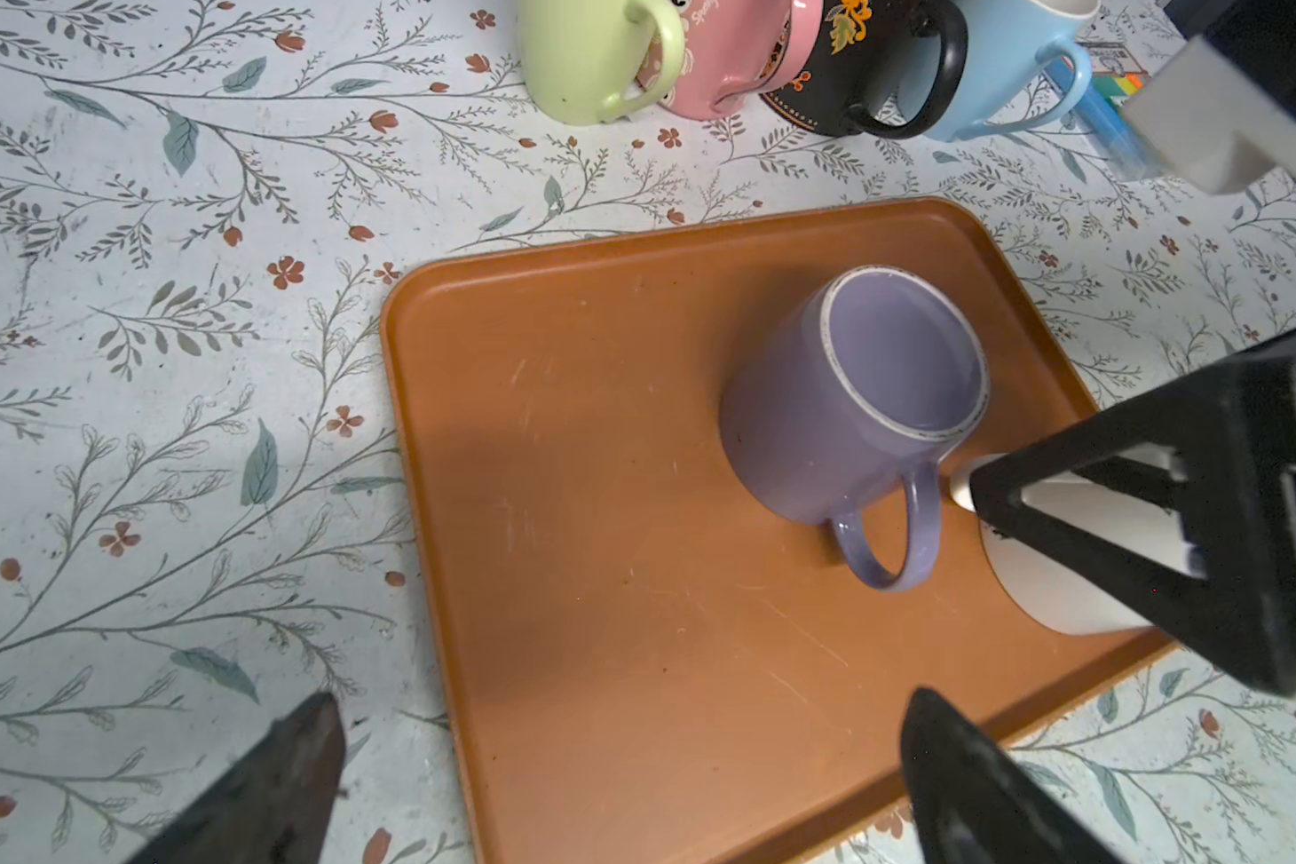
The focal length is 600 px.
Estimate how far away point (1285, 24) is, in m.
0.129
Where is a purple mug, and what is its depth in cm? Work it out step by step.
Location: (807, 392)
Endpoints: (795, 522), (958, 310)
Apparent size = √((958 − 795)² + (522 − 310)²) = 267 px
Physical size ≈ 11.1 cm
Distance = focal length × physical size / apparent size = 600 × 11.1 / 267 = 24.9 cm
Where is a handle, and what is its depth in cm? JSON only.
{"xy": [925, 478], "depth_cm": 23.2}
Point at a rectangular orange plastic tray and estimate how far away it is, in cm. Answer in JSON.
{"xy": [683, 677], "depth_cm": 24.7}
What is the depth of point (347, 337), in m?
0.280
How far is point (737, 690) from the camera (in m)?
0.249
